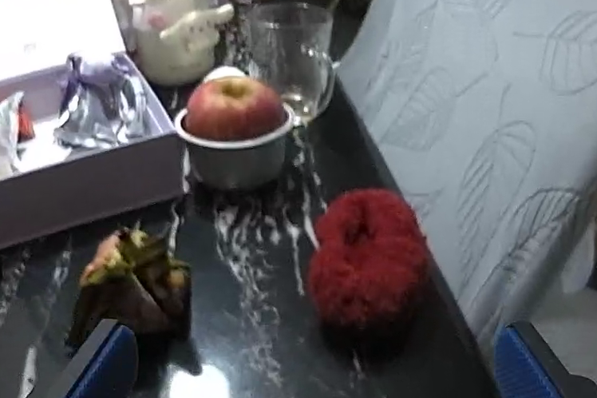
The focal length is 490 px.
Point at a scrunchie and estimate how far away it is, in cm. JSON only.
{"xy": [367, 270], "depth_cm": 27.2}
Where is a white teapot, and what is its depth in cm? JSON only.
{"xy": [173, 22], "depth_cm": 51.4}
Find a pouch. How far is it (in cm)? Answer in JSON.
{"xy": [134, 281], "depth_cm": 24.2}
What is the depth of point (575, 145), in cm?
35.3
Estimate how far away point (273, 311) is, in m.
0.299
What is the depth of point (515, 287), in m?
0.396
